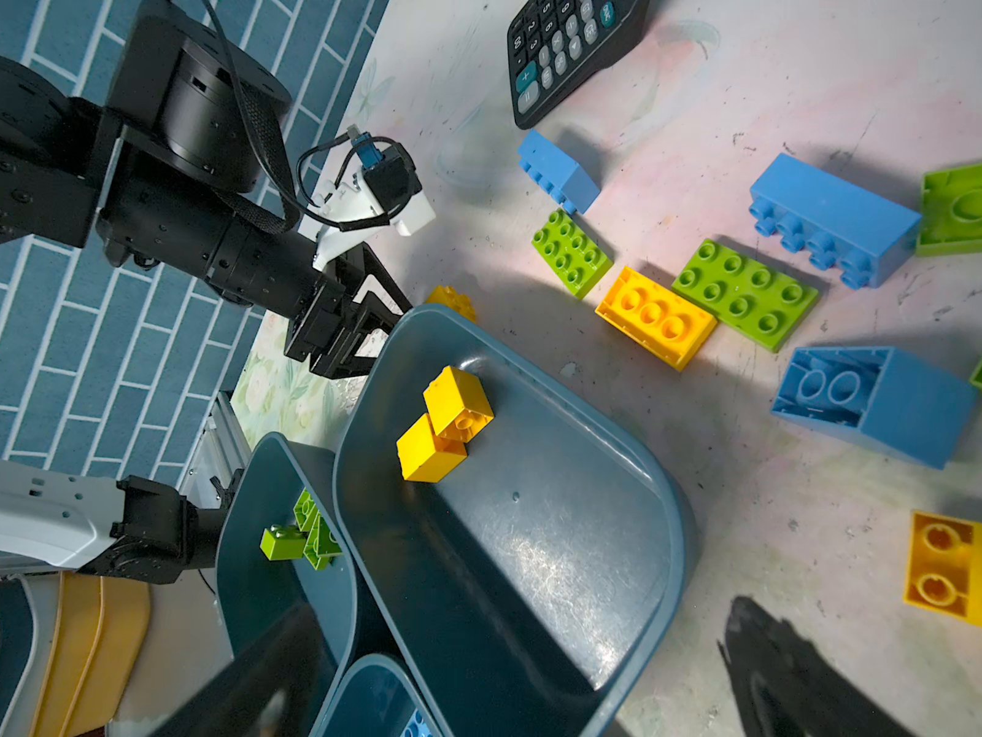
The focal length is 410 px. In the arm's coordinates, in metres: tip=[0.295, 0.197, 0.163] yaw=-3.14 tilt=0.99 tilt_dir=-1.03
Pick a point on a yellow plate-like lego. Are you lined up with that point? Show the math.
Yellow plate-like lego: at (968, 569)
Going straight down, the gripper lands at: (693, 575)
Offset right in the image ≈ 0.097 m
Offset up in the image ≈ 0.007 m
Image right, in the arm's axes = (cos(yaw), sin(yaw)) = (cos(-3.14), sin(-3.14)) = (-1.000, -0.002)
Image up, in the arm's axes = (-sin(yaw), cos(yaw)) = (0.002, -1.000)
Move = offset right · image right + offset up · image up = 0.097 · (-1.000, -0.002) + 0.007 · (0.002, -1.000) = (-0.097, -0.007) m
Target = tip + move = (0.295, 0.197) + (-0.097, -0.007) = (0.198, 0.190) m
Length of the move = √((-0.097)² + (-0.007)²) = 0.097 m
Lined up (within 0.02 m)? 0.097 ≥ 0.02, so no
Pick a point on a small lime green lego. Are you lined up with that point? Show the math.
Small lime green lego: at (572, 254)
Going straight down, the gripper lands at: (693, 575)
Offset right in the image ≈ -0.049 m
Offset up in the image ≈ 0.190 m
Image right, in the arm's axes = (cos(yaw), sin(yaw)) = (cos(-3.14), sin(-3.14)) = (-1.000, -0.002)
Image up, in the arm's axes = (-sin(yaw), cos(yaw)) = (0.002, -1.000)
Move = offset right · image right + offset up · image up = -0.049 · (-1.000, -0.002) + 0.190 · (0.002, -1.000) = (0.049, -0.190) m
Target = tip + move = (0.295, 0.197) + (0.049, -0.190) = (0.344, 0.007) m
Length of the move = √(0.049² + (-0.190)²) = 0.196 m
Lined up (within 0.02 m)? 0.196 ≥ 0.02, so no
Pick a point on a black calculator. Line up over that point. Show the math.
Black calculator: at (568, 37)
Going straight down, the gripper lands at: (693, 575)
Offset right in the image ≈ -0.031 m
Offset up in the image ≈ 0.356 m
Image right, in the arm's axes = (cos(yaw), sin(yaw)) = (cos(-3.14), sin(-3.14)) = (-1.000, -0.002)
Image up, in the arm's axes = (-sin(yaw), cos(yaw)) = (0.002, -1.000)
Move = offset right · image right + offset up · image up = -0.031 · (-1.000, -0.002) + 0.356 · (0.002, -1.000) = (0.032, -0.356) m
Target = tip + move = (0.295, 0.197) + (0.032, -0.356) = (0.327, -0.159) m
Length of the move = √(0.032² + (-0.356)²) = 0.357 m
Lined up before moving (within 0.02 m)? 0.357 ≥ 0.02, so no
